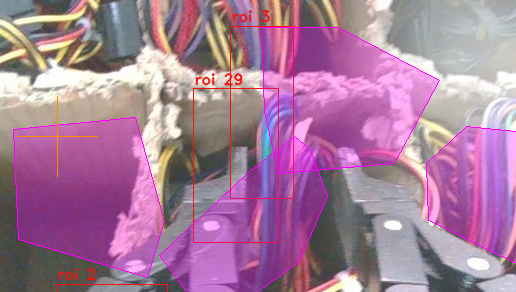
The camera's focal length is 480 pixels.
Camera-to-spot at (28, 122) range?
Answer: Around 175 millimeters.
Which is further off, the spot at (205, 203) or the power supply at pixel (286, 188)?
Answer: The power supply at pixel (286, 188), by depth.
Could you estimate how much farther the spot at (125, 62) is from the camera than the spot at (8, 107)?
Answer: It's 29 millimeters deeper.
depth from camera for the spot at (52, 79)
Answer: Around 163 millimeters.
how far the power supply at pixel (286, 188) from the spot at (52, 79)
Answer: Just about 87 millimeters.
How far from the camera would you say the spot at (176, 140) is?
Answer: Depth: 166 millimeters.
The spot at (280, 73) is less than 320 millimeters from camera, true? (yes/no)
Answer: yes
